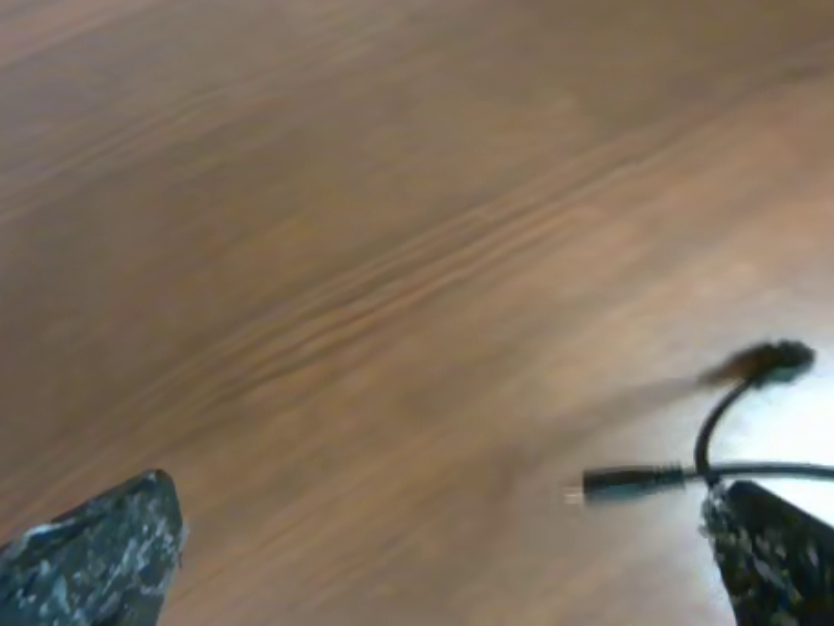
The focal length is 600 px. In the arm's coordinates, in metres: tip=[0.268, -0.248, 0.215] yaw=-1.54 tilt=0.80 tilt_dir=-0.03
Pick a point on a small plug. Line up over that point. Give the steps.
Small plug: at (634, 486)
Spot straight below the gripper: (433, 510)
Gap right in the image ≈ 0.107 m
Gap up in the image ≈ 0.012 m
Image right, in the arm's axes = (cos(yaw), sin(yaw)) = (cos(-1.54), sin(-1.54)) = (0.031, -1.000)
Image up, in the arm's axes = (-sin(yaw), cos(yaw)) = (1.000, 0.031)
Move = gap right × image right + gap up × image up = 0.107 × (0.031, -1.000) + 0.012 × (1.000, 0.031) = (0.015, -0.107) m
Goal = tip + move = (0.268, -0.248) + (0.015, -0.107) = (0.283, -0.355) m
Length of the move = √(0.015² + (-0.107)²) = 0.108 m
Already lined up (within 0.02 m)? 0.108 ≥ 0.02, so no
